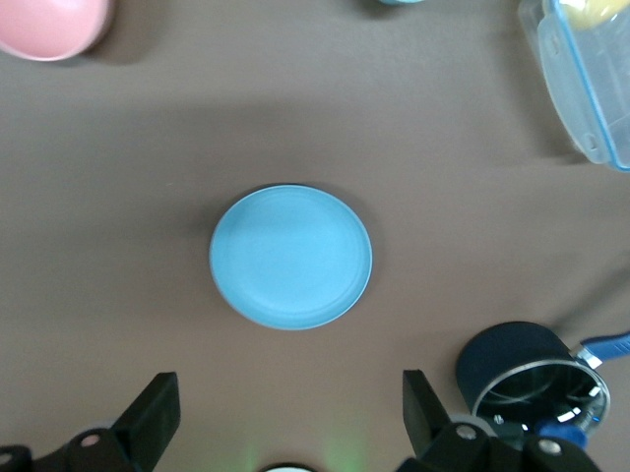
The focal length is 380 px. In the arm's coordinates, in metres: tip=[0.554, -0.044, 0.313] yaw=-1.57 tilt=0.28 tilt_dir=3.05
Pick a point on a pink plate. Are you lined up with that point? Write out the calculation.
Pink plate: at (40, 29)
Spot straight below the gripper: (312, 186)
Gap right in the picture ≈ -0.268 m
Gap up in the picture ≈ 0.167 m
Picture right, in the arm's axes = (cos(yaw), sin(yaw)) = (cos(-1.57), sin(-1.57)) = (0.001, -1.000)
Picture up, in the arm's axes = (-sin(yaw), cos(yaw)) = (1.000, 0.001)
Move = gap right * picture right + gap up * picture up = -0.268 * (0.001, -1.000) + 0.167 * (1.000, 0.001) = (0.167, 0.268) m
Goal = tip + move = (0.554, -0.044) + (0.167, 0.268) = (0.721, 0.224) m
Length of the move = sqrt(0.167^2 + 0.268^2) = 0.316 m
Lined up (within 0.02 m)? 0.316 >= 0.02, so no
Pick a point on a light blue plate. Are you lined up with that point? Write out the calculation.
Light blue plate: at (291, 250)
Spot straight below the gripper: (312, 186)
Gap right in the picture ≈ -0.027 m
Gap up in the picture ≈ -0.084 m
Picture right, in the arm's axes = (cos(yaw), sin(yaw)) = (cos(-1.57), sin(-1.57)) = (0.001, -1.000)
Picture up, in the arm's axes = (-sin(yaw), cos(yaw)) = (1.000, 0.001)
Move = gap right * picture right + gap up * picture up = -0.027 * (0.001, -1.000) + (-0.084) * (1.000, 0.001) = (-0.084, 0.027) m
Goal = tip + move = (0.554, -0.044) + (-0.084, 0.027) = (0.470, -0.017) m
Length of the move = sqrt((-0.084)^2 + 0.027^2) = 0.088 m
Lined up (within 0.02 m)? 0.088 >= 0.02, so no
